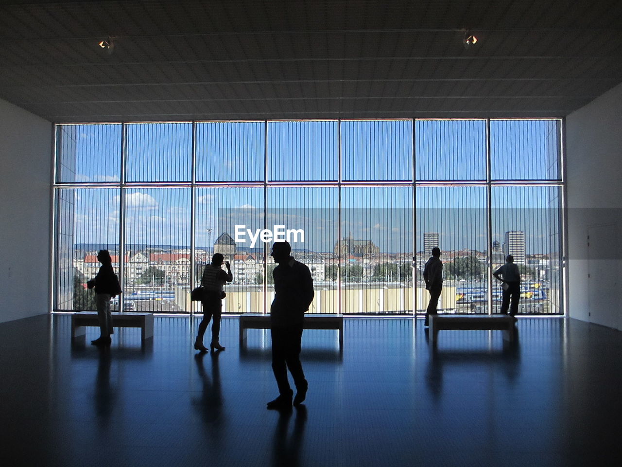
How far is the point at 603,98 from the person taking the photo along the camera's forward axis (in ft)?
32.7

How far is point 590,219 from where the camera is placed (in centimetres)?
1055

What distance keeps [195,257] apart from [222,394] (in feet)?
24.6

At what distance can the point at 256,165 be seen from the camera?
1216 centimetres

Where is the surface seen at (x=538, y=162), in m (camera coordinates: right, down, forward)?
(5.46, -1.70, 11.90)

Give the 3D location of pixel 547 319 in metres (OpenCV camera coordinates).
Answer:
(5.39, 1.97, 11.31)

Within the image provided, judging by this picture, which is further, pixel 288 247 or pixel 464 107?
pixel 464 107

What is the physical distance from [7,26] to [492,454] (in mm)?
8140

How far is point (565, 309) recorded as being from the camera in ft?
38.3

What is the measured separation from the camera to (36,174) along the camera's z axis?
1172 centimetres

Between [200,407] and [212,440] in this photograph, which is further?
[200,407]

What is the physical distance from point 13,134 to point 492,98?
10.3m

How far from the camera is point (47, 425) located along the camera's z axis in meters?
4.11

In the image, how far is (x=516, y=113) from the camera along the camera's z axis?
37.4ft

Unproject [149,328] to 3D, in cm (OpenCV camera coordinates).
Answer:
(-278, 163, 852)

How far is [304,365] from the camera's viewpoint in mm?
6410

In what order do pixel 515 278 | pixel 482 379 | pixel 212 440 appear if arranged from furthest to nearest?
pixel 515 278 > pixel 482 379 > pixel 212 440

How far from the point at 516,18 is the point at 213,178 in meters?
7.61

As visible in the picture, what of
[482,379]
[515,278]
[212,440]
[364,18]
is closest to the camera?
[212,440]

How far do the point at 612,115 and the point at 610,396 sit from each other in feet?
22.2

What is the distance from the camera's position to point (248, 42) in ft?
25.7

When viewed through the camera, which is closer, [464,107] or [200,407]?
[200,407]

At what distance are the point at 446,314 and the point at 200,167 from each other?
691 cm
